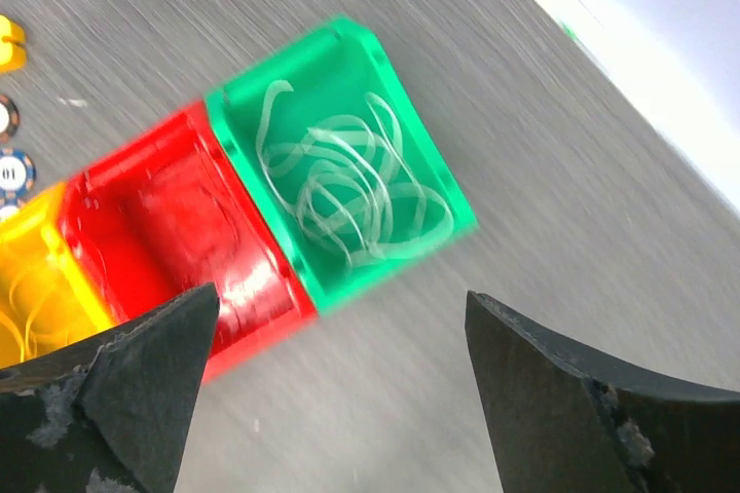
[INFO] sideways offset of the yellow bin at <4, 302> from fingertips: left by 264 mm
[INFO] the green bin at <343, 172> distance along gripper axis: 195 mm
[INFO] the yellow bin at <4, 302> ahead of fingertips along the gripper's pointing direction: 101 mm
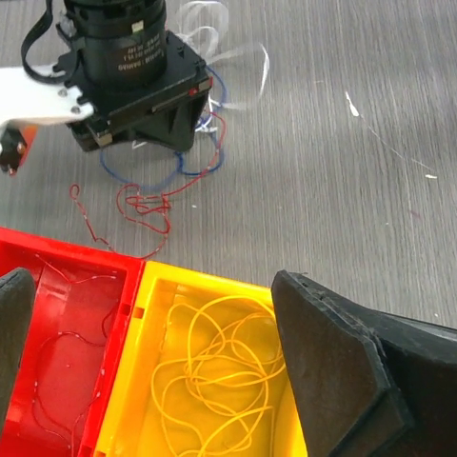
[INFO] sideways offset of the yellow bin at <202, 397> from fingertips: right by 30 mm
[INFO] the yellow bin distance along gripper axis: 23 mm
